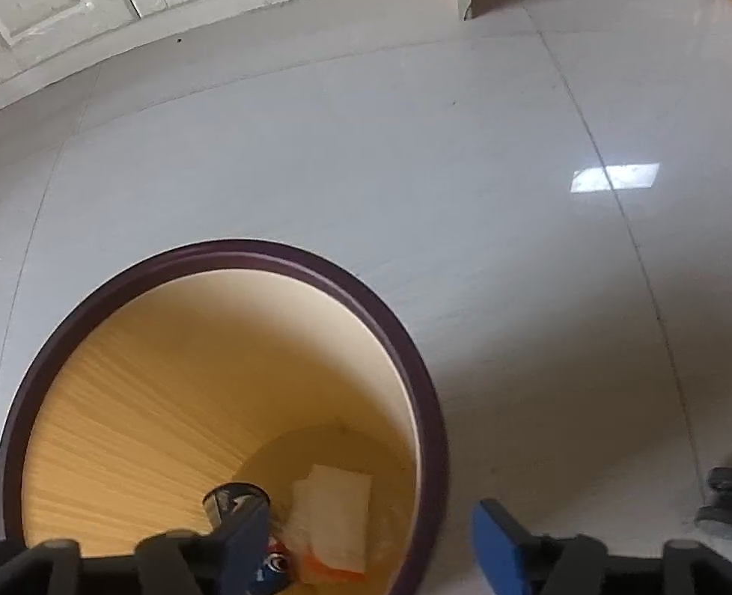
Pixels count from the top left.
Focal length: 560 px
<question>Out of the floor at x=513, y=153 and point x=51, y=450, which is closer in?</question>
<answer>point x=51, y=450</answer>
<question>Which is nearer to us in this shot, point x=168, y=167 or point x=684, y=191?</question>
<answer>point x=684, y=191</answer>
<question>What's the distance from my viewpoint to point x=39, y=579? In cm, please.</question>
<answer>7.2</answer>
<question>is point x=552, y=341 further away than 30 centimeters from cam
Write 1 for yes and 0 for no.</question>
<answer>1</answer>
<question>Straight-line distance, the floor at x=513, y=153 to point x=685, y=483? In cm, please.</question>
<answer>40.5</answer>
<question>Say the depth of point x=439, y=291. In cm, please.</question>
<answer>55.1</answer>
